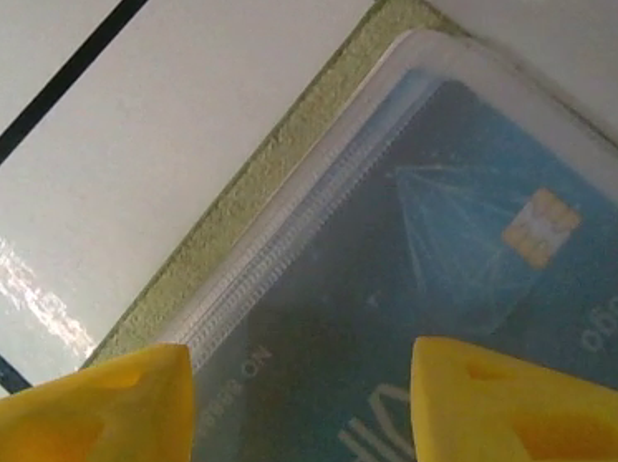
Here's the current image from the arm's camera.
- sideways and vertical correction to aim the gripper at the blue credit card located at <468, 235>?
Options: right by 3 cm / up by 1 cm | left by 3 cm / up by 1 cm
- right by 3 cm / up by 1 cm
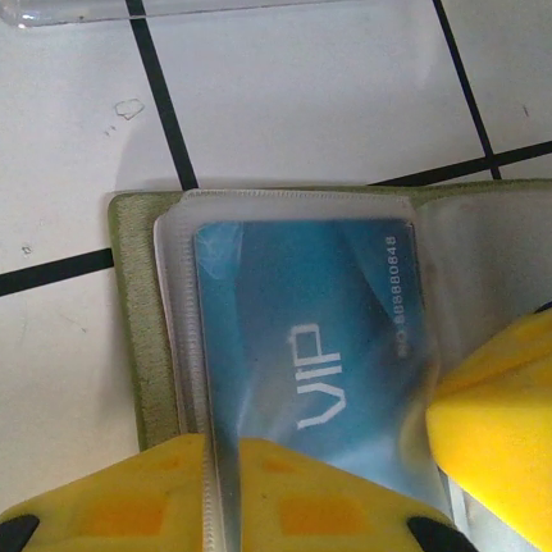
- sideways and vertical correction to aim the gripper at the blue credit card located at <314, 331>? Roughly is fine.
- right by 2 cm / up by 2 cm
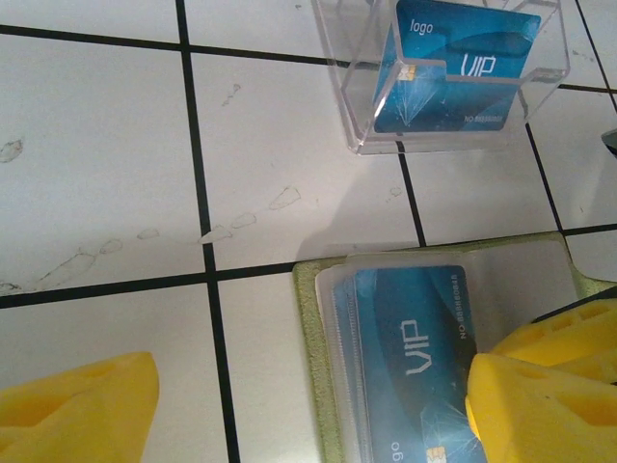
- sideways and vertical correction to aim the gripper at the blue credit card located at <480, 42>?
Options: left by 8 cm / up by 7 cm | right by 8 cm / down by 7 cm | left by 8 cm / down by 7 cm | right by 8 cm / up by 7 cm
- right by 8 cm / up by 7 cm
